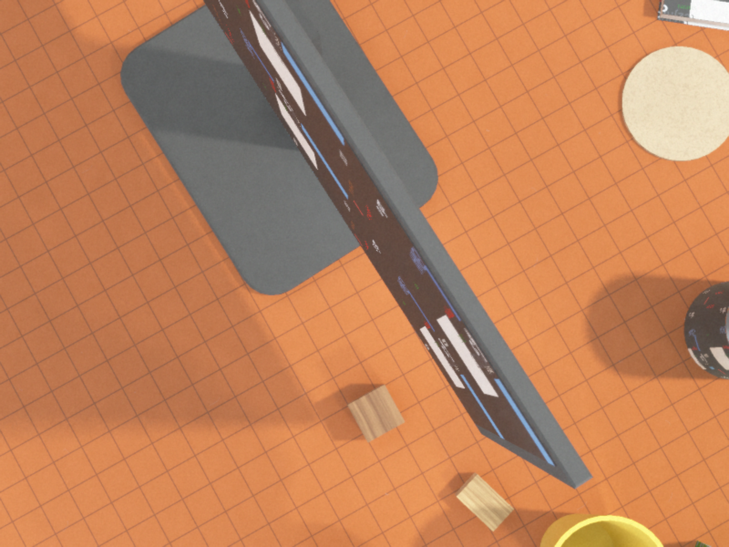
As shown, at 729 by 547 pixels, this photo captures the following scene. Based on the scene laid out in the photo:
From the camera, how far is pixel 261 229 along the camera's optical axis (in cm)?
88.2

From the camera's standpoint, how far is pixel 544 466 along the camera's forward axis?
18.79 inches

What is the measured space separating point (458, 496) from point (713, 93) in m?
0.362

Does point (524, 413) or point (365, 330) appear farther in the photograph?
point (365, 330)

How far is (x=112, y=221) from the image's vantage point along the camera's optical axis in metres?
0.892

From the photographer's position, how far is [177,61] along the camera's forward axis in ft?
2.924

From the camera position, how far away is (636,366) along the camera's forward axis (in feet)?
2.904

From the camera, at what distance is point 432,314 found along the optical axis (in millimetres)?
540

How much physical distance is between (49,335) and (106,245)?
0.080 meters

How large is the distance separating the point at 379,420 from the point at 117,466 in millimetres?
202

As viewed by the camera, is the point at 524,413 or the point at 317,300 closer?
the point at 524,413

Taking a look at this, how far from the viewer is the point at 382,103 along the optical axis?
0.889 meters

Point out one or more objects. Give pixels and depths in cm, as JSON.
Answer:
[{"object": "monitor", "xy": [295, 211], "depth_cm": 88.3}, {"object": "block", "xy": [484, 501], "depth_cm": 86.0}]

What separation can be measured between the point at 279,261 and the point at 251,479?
0.165 metres

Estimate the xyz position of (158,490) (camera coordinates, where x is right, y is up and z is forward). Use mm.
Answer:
(-155, -162, 877)

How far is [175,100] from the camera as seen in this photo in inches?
35.00

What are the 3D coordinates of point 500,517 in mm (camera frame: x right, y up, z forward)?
(100, -179, 859)
